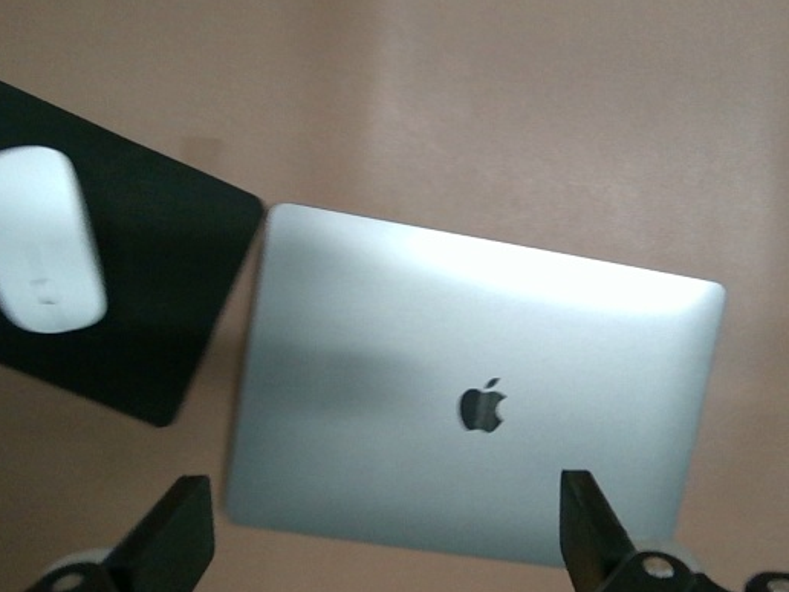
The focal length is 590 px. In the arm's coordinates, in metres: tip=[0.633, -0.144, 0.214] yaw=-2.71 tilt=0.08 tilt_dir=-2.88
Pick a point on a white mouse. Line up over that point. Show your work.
White mouse: pixel (34, 259)
Where the gripper would land: (383, 323)
Gap right in the image ≈ -0.202 m
Gap up in the image ≈ 0.048 m
Image right, in the arm's axes = (cos(yaw), sin(yaw)) = (cos(-2.71), sin(-2.71)) = (-0.908, -0.418)
Image up, in the arm's axes = (-sin(yaw), cos(yaw)) = (0.418, -0.908)
Move = gap right · image right + gap up · image up = -0.202 · (-0.908, -0.418) + 0.048 · (0.418, -0.908) = (0.203, 0.041) m
Target = tip + move = (0.633, -0.144) + (0.203, 0.041) = (0.836, -0.103) m
Distance to move = √(0.203² + 0.041²) = 0.207 m
Lined up before the move (within 0.02 m)? 0.207 ≥ 0.02, so no
